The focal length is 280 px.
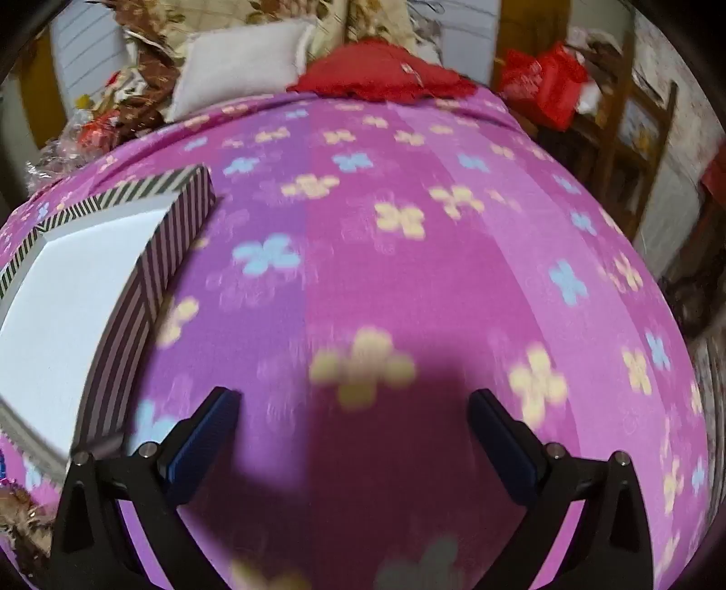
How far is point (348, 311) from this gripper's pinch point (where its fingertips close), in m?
0.037

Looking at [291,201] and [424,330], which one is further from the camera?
[291,201]

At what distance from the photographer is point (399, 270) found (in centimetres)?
15.4

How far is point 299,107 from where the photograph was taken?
1.167ft

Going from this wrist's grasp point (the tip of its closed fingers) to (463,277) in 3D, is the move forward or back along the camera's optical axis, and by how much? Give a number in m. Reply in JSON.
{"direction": "forward", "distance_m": 0.022}

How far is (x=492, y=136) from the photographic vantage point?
1.008ft

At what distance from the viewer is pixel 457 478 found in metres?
0.093

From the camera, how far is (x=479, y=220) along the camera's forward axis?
18.4cm

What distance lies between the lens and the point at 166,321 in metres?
0.134

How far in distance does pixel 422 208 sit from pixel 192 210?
0.165 meters

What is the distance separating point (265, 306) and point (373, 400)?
0.072 meters

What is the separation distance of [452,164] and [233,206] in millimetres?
208

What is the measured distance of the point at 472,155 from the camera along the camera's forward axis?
253 millimetres

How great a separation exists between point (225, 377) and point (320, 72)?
1.990 ft

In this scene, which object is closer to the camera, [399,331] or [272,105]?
[399,331]

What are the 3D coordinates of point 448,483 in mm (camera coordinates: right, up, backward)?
(40, -70, -92)

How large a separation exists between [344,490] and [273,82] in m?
0.791

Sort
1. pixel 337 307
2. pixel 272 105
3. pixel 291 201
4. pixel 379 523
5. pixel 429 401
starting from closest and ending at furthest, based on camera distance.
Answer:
pixel 379 523
pixel 429 401
pixel 337 307
pixel 291 201
pixel 272 105

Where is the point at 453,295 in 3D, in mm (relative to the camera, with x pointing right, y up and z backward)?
(56, 8, -144)

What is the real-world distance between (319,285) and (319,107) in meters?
0.372

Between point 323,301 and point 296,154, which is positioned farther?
point 296,154

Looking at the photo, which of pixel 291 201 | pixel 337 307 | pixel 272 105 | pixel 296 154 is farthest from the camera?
pixel 272 105

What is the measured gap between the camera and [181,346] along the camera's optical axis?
126 mm

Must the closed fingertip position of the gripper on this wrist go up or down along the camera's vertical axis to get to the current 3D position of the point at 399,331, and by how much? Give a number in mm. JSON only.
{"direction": "up", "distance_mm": 26}

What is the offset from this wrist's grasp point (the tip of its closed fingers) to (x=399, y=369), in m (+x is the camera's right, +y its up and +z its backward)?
(0.021, 0.010, 0.008)

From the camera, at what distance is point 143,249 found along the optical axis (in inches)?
4.52

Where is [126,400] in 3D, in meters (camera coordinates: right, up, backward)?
(-0.112, -0.045, -0.100)
